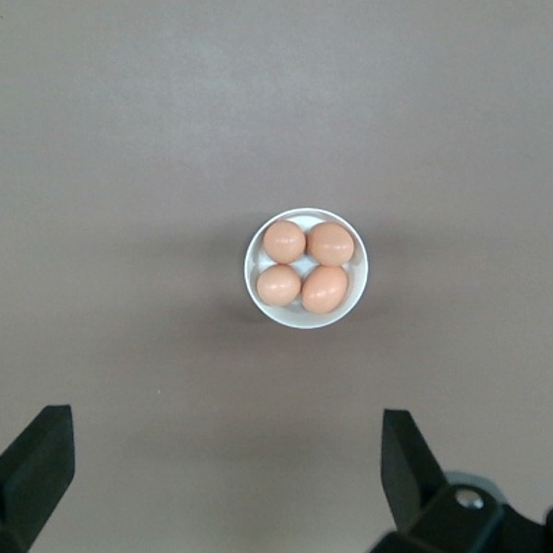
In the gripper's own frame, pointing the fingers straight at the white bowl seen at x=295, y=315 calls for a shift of 4.3 cm right and 6.9 cm down.
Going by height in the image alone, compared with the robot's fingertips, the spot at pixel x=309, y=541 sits lower.
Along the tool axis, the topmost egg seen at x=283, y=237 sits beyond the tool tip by 34.1 cm.
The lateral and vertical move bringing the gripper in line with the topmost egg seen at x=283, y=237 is 2.9 cm right and 1.3 cm up.
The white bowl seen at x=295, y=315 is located 36.7 cm from the end effector's fingertips.
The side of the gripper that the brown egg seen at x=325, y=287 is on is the right.
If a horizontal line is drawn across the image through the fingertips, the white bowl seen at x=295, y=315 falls above it.
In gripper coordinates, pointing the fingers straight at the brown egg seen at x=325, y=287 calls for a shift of 7.0 cm right and 3.7 cm down.
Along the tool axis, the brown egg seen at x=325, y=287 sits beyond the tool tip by 34.3 cm.
